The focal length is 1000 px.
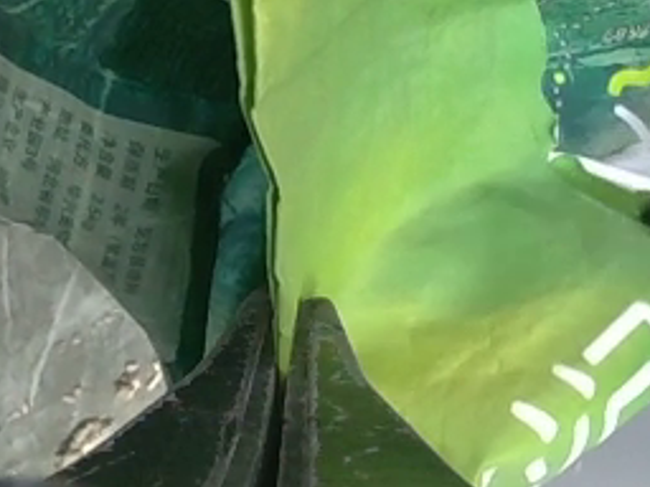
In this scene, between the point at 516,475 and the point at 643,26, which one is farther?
the point at 643,26

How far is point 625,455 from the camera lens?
53.1cm

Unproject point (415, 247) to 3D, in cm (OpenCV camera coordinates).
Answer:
(1.5, 0.1, 17.0)

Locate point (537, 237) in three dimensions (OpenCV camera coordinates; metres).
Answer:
(0.039, -0.001, 0.182)

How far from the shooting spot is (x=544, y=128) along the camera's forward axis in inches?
7.84

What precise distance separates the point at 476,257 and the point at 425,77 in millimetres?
33

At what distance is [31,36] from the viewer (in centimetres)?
13.9

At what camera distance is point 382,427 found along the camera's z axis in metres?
0.093

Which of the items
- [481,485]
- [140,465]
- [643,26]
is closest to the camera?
[140,465]

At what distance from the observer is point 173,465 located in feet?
0.274

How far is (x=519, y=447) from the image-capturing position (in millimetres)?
150

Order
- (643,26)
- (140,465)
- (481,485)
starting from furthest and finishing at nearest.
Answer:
(643,26)
(481,485)
(140,465)

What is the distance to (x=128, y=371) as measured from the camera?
288 millimetres

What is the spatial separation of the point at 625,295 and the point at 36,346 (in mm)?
156

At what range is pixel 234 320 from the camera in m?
0.129

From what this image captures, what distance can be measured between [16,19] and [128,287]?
4.2 centimetres

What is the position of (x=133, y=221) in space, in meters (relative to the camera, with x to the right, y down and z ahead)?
(-0.027, -0.003, 0.140)

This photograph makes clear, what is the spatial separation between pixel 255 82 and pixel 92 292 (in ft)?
0.542

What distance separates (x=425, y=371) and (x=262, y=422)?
0.211ft

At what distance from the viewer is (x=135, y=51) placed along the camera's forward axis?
0.438ft

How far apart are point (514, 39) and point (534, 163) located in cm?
2.5

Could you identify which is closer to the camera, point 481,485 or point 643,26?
point 481,485
